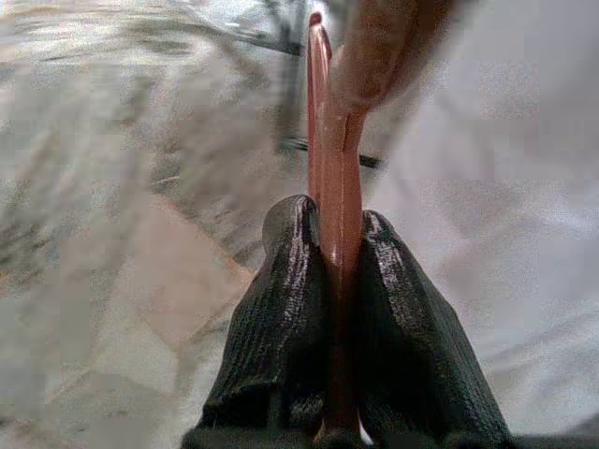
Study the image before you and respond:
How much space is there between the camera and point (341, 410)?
0.065m

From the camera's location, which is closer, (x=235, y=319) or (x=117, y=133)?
(x=235, y=319)

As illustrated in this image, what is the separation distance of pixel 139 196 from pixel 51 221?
20.3cm

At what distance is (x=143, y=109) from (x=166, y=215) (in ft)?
1.166

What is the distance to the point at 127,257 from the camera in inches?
32.86

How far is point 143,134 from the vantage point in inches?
39.33

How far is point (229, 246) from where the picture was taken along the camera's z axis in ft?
2.777

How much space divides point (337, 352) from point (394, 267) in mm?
18

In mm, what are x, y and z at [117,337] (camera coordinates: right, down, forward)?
(-367, 233, 760)

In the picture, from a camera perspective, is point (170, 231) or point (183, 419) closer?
point (183, 419)

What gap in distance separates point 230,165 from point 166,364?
18.77 inches

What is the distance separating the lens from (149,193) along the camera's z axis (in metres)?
0.908

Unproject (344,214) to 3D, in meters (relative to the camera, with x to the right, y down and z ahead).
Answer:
(0.008, -0.001, 0.073)

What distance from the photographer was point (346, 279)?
0.070 m

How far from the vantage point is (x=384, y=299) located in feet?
0.203

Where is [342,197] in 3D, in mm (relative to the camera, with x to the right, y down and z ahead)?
(8, -4, 73)

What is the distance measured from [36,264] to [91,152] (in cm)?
30.5

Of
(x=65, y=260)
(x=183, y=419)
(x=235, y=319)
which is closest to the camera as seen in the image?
(x=235, y=319)

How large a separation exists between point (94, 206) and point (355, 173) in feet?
3.129

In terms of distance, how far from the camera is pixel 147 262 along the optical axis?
2.724 feet

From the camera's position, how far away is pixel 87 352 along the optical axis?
29.49 inches

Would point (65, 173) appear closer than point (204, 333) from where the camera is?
No

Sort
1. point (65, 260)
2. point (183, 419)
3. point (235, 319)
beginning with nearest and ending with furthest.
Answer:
point (235, 319) < point (183, 419) < point (65, 260)
